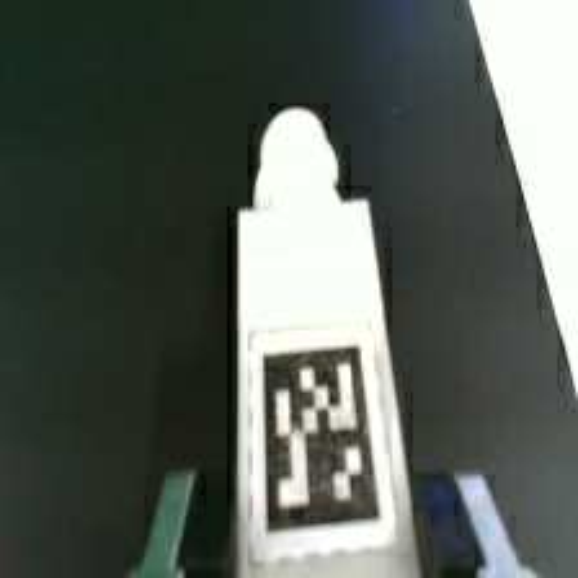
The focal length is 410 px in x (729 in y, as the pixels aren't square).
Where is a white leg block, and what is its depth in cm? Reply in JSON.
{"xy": [310, 310], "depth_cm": 8.5}
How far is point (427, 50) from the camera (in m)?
0.17
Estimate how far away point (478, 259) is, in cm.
13.2
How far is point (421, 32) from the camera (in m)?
0.17
